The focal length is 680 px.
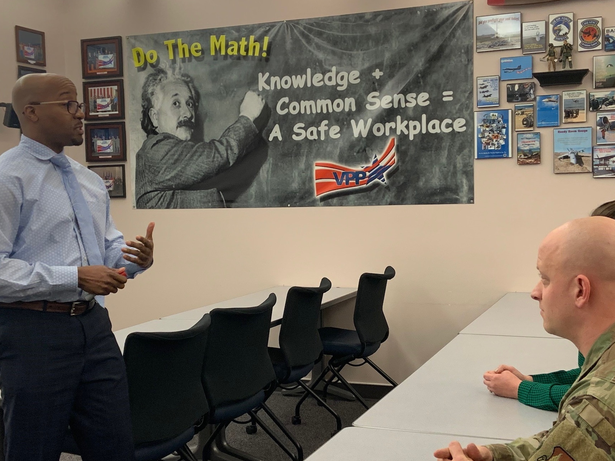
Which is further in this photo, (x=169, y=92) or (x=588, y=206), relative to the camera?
(x=169, y=92)

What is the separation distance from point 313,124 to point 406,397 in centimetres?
313

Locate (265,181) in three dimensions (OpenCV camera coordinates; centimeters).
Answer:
(-31, -36, 503)

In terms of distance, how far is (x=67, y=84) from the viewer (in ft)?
7.48

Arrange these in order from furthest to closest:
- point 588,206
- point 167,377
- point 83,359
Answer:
point 588,206 > point 167,377 > point 83,359

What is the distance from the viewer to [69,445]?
2.55 m

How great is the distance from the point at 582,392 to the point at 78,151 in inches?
200

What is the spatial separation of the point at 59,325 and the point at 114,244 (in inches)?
20.2

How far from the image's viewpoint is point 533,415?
73.3 inches

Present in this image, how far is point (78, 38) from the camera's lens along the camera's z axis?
5.49 metres

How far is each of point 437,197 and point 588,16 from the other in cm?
146

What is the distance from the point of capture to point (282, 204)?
16.5 feet

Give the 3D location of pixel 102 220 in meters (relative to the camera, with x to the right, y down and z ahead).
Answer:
(-0.74, -0.03, 2.46)

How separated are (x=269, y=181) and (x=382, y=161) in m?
0.85

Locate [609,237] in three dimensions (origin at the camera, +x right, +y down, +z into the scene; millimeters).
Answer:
(515, 12, 1161)

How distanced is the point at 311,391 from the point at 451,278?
1.31 meters

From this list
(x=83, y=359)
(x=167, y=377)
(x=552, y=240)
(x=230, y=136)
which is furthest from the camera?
(x=230, y=136)

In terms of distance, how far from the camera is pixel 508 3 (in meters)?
4.37

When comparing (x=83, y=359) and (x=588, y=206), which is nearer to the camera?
(x=83, y=359)

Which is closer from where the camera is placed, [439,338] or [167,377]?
[167,377]

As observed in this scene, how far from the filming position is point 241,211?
5.11 metres

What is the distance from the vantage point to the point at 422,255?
185 inches

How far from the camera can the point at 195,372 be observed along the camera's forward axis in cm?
272
